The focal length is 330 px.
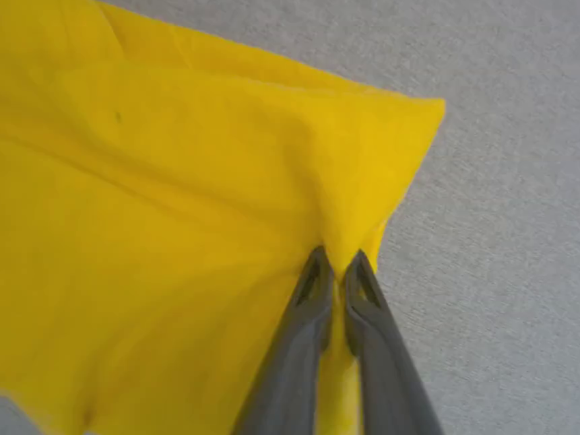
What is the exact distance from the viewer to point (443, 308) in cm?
17.1

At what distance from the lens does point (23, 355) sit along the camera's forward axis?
0.127 meters

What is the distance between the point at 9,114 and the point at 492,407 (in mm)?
273

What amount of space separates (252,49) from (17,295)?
131 millimetres

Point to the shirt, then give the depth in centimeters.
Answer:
(95, 219), 13.2 centimeters

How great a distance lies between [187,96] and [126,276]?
0.231 ft

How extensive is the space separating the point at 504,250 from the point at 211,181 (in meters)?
0.163

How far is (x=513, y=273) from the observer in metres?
0.180

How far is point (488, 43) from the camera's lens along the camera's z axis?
18.0 centimetres

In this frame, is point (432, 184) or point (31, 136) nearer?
point (31, 136)

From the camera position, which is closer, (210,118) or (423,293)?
(210,118)

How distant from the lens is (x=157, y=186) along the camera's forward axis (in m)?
0.132

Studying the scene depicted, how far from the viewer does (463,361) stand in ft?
0.573

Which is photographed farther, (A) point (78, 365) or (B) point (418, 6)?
(B) point (418, 6)

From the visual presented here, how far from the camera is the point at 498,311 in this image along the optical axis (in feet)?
0.585

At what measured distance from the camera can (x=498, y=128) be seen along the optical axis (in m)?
0.178

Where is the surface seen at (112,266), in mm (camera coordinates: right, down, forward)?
(-66, 18, 131)

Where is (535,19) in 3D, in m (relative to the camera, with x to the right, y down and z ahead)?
(0.152, -0.124, 0.189)
